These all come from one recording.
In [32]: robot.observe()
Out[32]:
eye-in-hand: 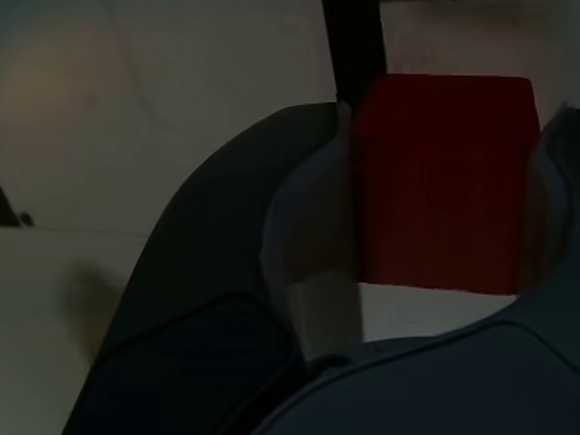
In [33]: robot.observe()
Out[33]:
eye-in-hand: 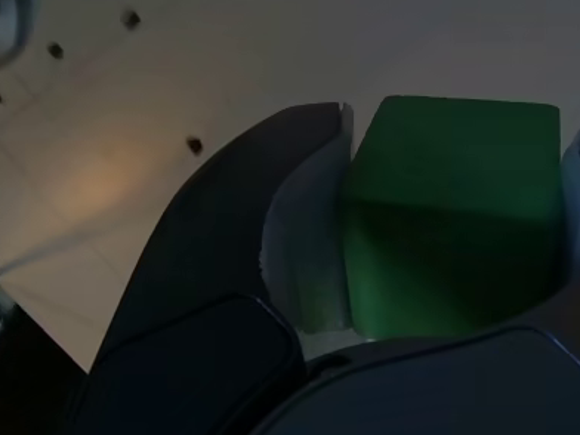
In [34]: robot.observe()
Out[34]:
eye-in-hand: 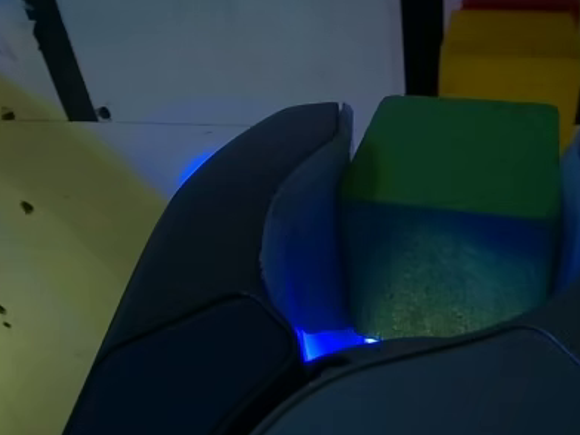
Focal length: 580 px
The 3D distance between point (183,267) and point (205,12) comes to 211 mm.
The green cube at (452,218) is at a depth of 96 mm.
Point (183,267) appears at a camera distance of 81 mm.
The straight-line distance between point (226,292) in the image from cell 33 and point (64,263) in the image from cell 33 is 351 mm.
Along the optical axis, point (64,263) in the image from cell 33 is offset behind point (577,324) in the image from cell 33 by 338 mm.
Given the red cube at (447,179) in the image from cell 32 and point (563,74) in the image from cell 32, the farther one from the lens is point (563,74) in the image from cell 32.
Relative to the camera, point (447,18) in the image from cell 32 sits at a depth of 163 mm.
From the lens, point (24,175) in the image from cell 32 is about 269 mm away.
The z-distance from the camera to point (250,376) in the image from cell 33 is 67 mm.
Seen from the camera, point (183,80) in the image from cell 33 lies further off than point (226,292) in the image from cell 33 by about 200 mm.
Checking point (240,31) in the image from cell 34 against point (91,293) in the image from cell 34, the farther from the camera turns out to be point (91,293) in the image from cell 34.
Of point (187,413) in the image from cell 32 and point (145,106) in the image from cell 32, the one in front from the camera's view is point (187,413) in the image from cell 32.
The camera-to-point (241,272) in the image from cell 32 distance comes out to 80 mm.
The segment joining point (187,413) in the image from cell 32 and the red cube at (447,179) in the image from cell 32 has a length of 66 mm.
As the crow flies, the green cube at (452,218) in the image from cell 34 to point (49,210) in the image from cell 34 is 335 mm.
